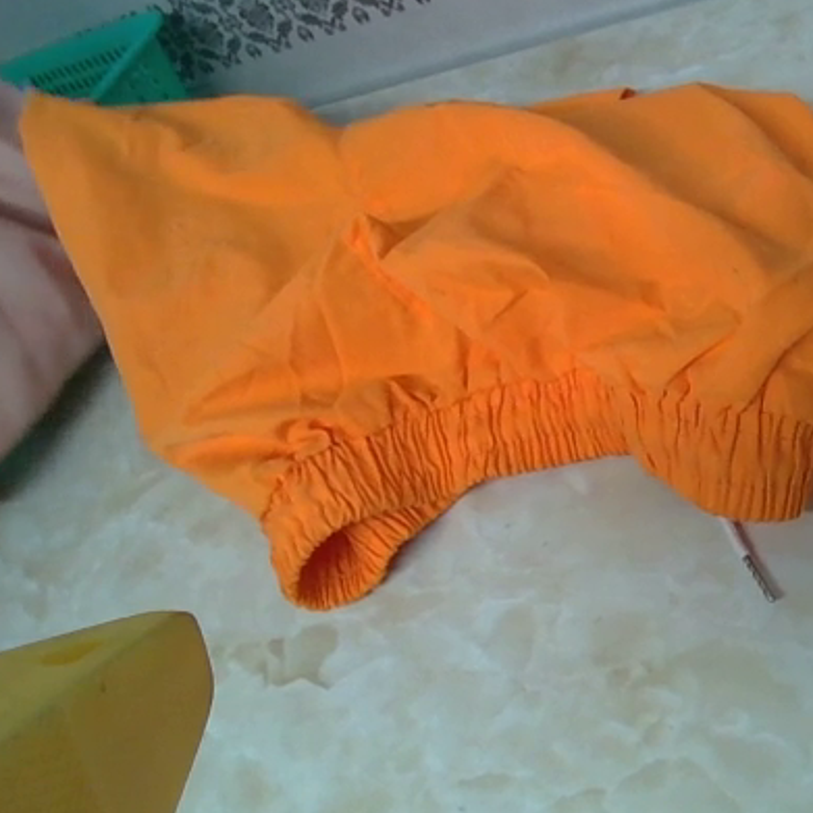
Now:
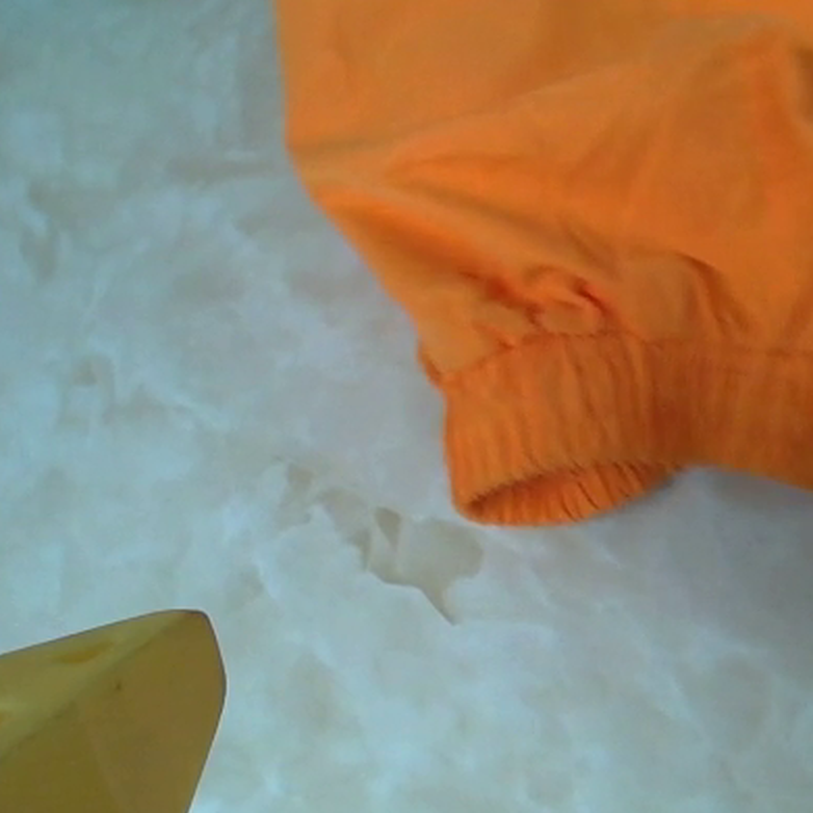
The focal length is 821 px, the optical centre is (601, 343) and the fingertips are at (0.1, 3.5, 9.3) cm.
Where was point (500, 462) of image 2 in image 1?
[293, 553]
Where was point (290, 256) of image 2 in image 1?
[187, 519]
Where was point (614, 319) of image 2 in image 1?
[340, 433]
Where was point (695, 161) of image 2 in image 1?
[358, 316]
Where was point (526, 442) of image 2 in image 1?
[302, 530]
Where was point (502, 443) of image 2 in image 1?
[291, 540]
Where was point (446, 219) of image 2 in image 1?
[224, 427]
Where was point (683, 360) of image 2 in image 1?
[397, 436]
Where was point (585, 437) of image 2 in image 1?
[336, 509]
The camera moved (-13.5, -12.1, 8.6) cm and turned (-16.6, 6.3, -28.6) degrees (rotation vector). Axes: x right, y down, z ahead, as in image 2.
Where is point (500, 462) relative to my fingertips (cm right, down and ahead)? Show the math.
In image 1: (293, 553)
Lens distortion: small
Corrected for the turn = (293, 553) rotated by (16.6, -6.3, 28.6) degrees = (182, 122)
Parallax in y = 122 − 462 = -340 px
Pixels from centre = 122 − 343 = -221 px
Depth = (focal length × move down − pixels from centre × move ahead) / parallax = (821 × (-12.1) − (-221) × 8.6) / (-340) = (-9934.1 − (-1900.6)) / (-340) = -8033.5 / (-340) = 23.6 cm
Right of the camera = (x − centre x) × depth / focal length = (500 − 601) × 23.6 / 821 = -2.9 cm
Down from the camera = (y − centre y) × depth / focal length = (462 − 343) × 23.6 / 821 = 3.4 cm
From the fingertips = (right, down, depth) − fingertips = (-2.9, 3.4, 23.6) − (0.1, 3.5, 9.3) = (-3.0, -0.1, 14.3) cm
Between the fingers? no
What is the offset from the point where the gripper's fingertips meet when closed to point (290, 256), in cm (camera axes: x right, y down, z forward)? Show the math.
In image 1: (187, 519)
Lens distortion: small
Corrected for the turn = (187, 519) rotated by (16.6, -6.3, 28.6) degrees = (84, 30)
Parallax in y = 30 − 256 = -226 px
Pixels from centre = 30 − 343 = -313 px
Depth = (focal length × move down − pixels from centre × move ahead) / parallax = (821 × (-12.1) − (-313) × 8.6) / (-226) = (-9934.1 − (-2691.8)) / (-226) = -7242.3 / (-226) = 32.0 cm
Right of the camera = (x − centre x) × depth / focal length = (290 − 601) × 32.0 / 821 = -12.1 cm
Down from the camera = (y − centre y) × depth / focal length = (256 − 343) × 32.0 / 821 = -3.4 cm
From the fingertips = (right, down, depth) − fingertips = (-12.1, -3.4, 32.0) − (0.1, 3.5, 9.3) = (-12.2, -6.9, 22.7) cm
Between the fingers? no
